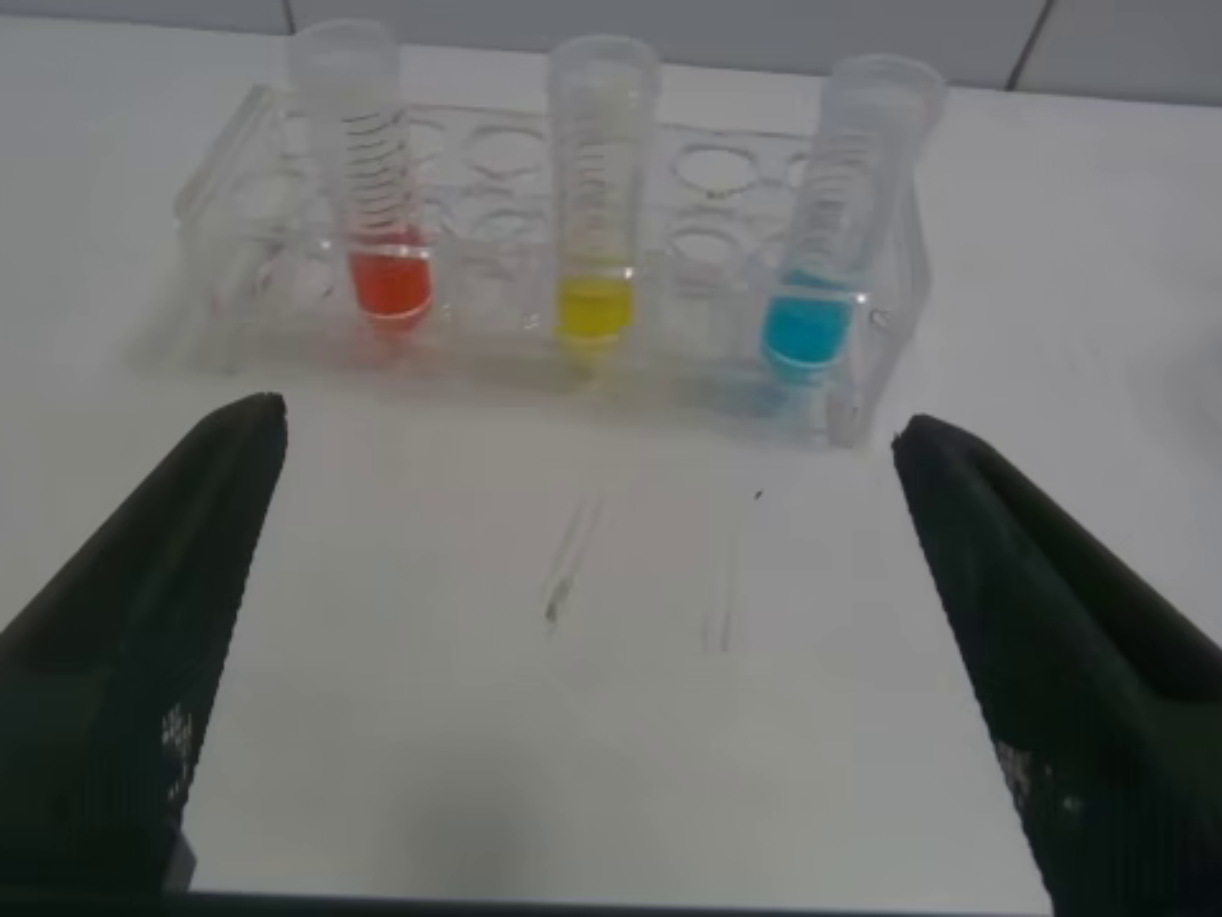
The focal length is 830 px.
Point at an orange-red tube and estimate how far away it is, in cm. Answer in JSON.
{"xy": [367, 179], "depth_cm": 24.7}
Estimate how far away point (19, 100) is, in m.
0.44
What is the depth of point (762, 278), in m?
0.29
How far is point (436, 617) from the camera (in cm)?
25.8
